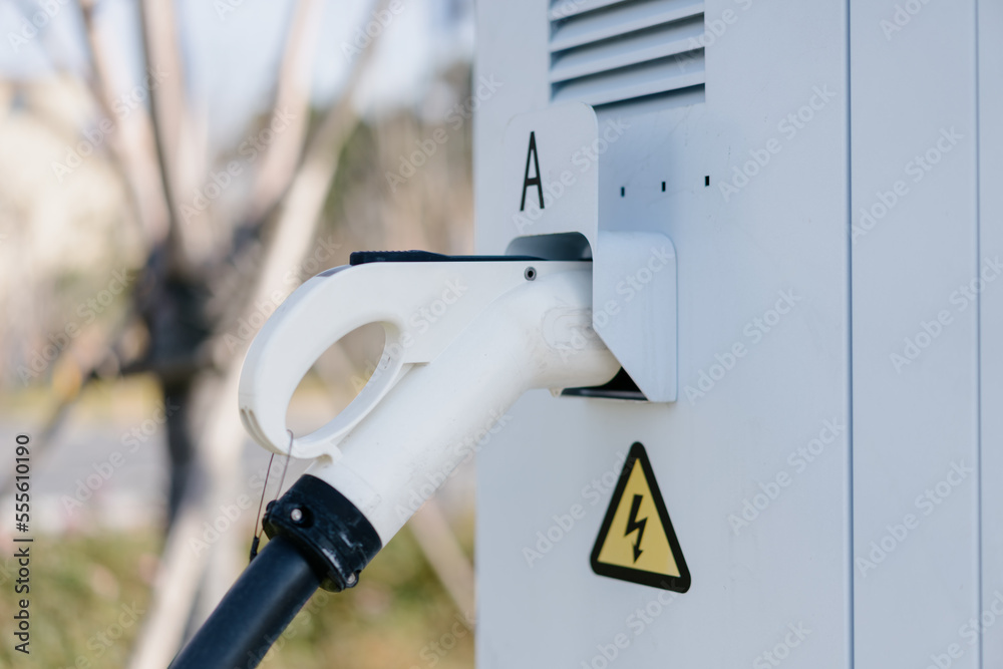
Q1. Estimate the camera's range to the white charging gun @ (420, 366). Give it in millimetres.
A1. Its depth is about 857 millimetres.

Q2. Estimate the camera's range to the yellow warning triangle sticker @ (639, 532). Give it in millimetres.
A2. Its depth is about 955 millimetres.

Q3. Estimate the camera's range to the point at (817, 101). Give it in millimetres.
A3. Its depth is about 858 millimetres.

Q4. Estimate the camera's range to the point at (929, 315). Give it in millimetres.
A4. Its depth is about 819 millimetres.

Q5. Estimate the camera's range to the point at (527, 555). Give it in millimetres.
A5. Its depth is about 1054 millimetres.

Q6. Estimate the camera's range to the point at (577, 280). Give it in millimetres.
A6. Its depth is about 904 millimetres.

